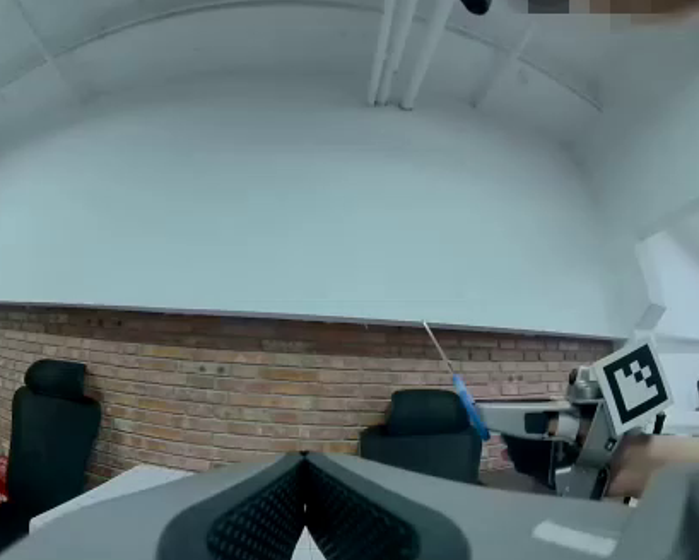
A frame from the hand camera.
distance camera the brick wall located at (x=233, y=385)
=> approx. 89.6 cm
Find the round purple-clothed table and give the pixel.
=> I can't see the round purple-clothed table here.
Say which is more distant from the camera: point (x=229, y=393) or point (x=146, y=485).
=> point (x=229, y=393)
